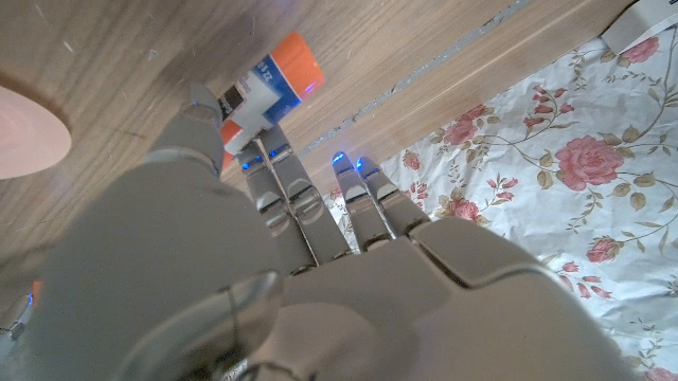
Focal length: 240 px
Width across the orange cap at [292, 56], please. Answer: The orange cap at [292, 56]: about 0.016 metres.
